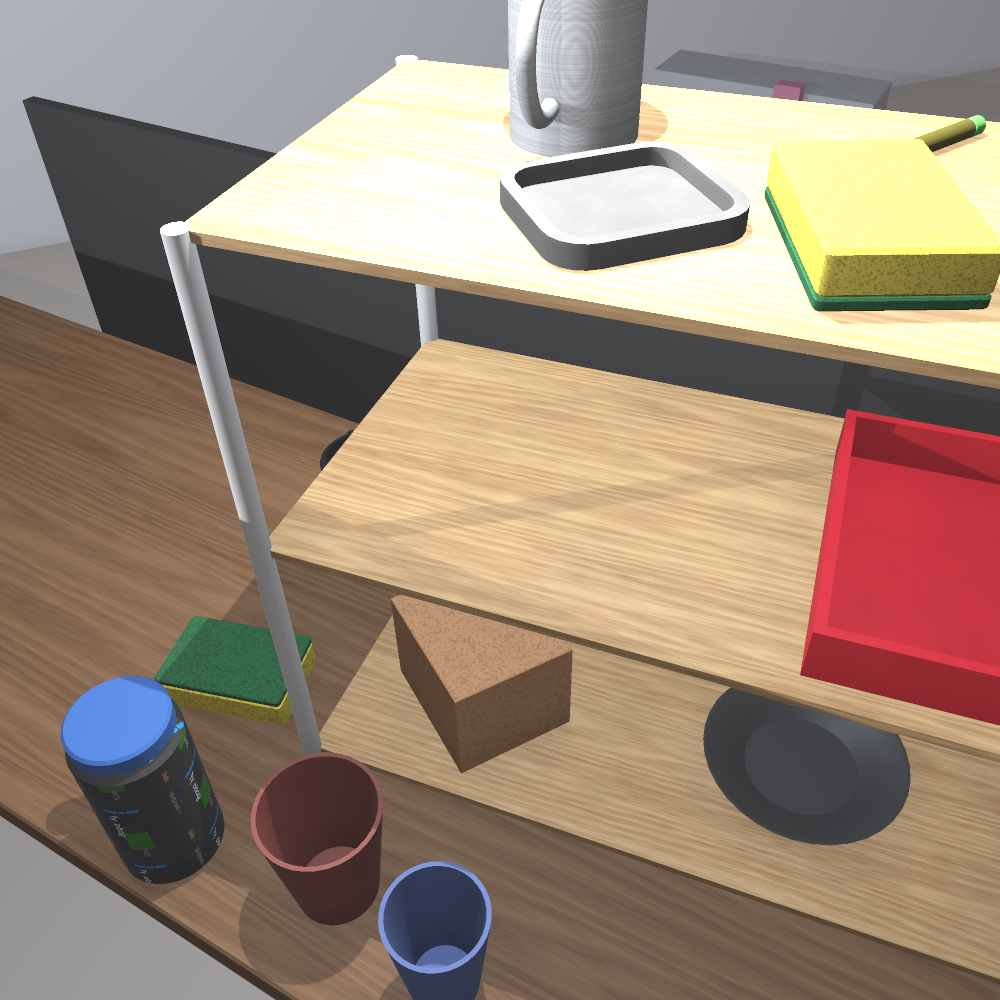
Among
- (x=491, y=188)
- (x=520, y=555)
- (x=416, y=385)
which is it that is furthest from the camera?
(x=416, y=385)

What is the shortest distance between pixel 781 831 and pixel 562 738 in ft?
0.571

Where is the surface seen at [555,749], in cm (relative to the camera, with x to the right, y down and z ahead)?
(4.3, 19.2, 74.6)

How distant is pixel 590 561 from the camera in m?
0.595

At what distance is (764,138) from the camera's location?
0.531 meters

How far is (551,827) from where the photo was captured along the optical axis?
0.699 metres

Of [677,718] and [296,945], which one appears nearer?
[296,945]

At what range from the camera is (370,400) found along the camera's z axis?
1.429 m

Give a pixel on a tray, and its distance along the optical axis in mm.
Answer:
(621, 204), 467 mm

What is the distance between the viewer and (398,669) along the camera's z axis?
0.807 meters

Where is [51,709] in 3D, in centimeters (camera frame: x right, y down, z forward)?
(-36.7, 17.1, 79.3)

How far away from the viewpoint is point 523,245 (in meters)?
0.445

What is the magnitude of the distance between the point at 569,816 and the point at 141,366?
0.771 metres

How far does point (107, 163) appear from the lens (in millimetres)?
1411

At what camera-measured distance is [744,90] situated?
292.3 centimetres

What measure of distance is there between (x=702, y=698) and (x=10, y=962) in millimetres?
1201

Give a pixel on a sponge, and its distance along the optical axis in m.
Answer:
(231, 670), 0.779 m

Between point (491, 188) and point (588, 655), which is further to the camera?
point (588, 655)

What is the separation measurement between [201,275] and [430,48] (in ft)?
9.891
